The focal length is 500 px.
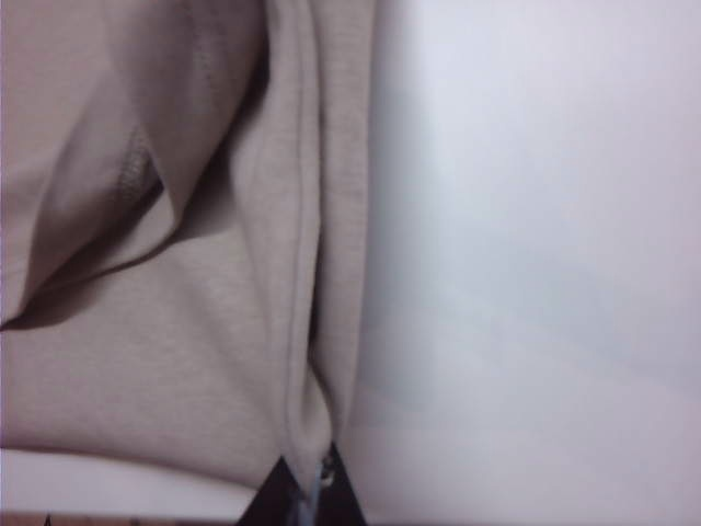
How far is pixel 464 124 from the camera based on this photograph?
121 millimetres

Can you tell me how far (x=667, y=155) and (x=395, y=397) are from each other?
0.274 ft

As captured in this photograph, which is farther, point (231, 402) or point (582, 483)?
point (231, 402)

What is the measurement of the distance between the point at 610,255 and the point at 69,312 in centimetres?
16.4

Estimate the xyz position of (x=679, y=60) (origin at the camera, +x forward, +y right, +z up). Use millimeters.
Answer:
(103, 67, 42)

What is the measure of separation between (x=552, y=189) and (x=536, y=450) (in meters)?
0.06

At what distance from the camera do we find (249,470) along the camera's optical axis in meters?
0.13

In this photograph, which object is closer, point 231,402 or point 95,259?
point 231,402

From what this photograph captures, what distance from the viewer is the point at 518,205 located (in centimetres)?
11.6

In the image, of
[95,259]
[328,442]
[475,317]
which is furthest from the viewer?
[95,259]

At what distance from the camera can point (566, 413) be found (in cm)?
11.2

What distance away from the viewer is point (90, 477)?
0.570 feet

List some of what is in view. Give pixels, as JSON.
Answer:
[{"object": "shirt", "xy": [297, 330]}]

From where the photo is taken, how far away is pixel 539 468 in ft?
0.38

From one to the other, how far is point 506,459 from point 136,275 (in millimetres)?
119

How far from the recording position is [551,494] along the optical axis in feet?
0.37

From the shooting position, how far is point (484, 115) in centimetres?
11.9

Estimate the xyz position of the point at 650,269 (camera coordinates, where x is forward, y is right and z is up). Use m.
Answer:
(0.105, 0.061, -0.002)
